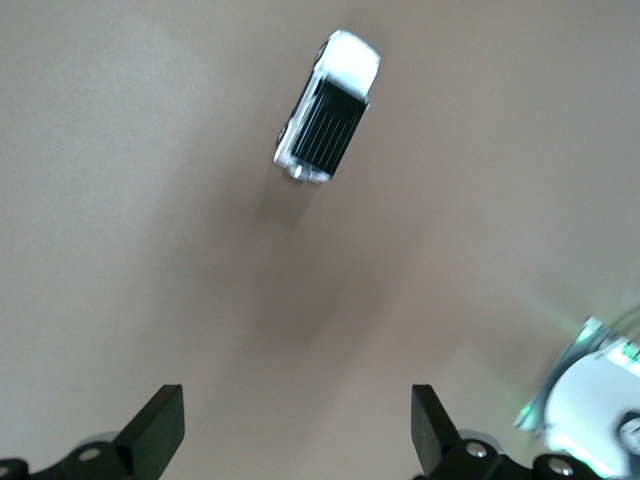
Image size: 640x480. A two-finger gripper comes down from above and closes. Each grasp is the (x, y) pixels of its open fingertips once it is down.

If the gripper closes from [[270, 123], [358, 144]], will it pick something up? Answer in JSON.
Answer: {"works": true}

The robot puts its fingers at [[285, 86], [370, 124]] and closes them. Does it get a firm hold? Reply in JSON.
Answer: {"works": true}

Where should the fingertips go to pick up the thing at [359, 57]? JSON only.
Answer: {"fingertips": [[290, 90], [363, 127]]}

